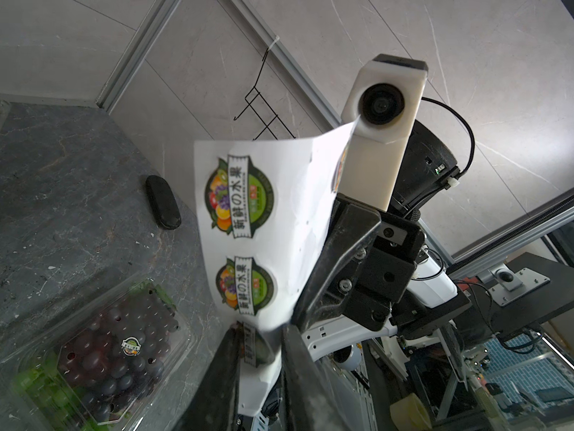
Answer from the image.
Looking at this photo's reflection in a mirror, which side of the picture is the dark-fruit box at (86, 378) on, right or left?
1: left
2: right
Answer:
2: right
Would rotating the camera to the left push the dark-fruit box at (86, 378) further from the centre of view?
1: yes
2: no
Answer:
2: no
